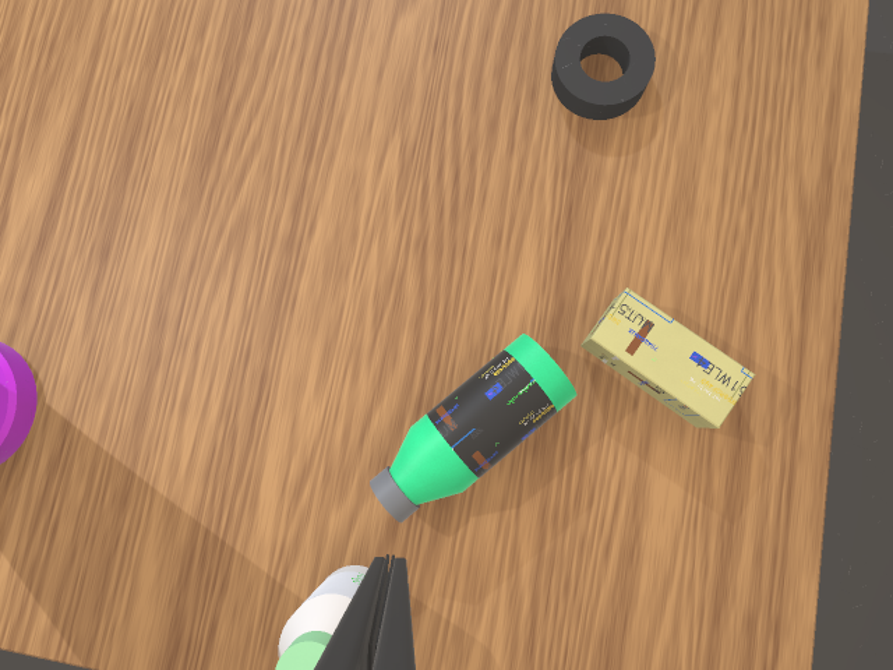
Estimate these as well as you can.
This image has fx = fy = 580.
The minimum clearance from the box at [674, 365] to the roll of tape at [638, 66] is 12.2 centimeters.
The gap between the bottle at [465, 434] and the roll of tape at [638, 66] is 15.6 centimeters.
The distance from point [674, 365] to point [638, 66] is 19.4 centimeters.
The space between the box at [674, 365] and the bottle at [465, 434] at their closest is 2.7 centimeters.
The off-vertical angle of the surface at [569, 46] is 90°.
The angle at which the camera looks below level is 81°.
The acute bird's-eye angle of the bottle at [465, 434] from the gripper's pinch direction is 42°.
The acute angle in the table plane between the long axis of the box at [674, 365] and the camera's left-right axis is 36°.
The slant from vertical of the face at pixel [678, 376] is 90°.
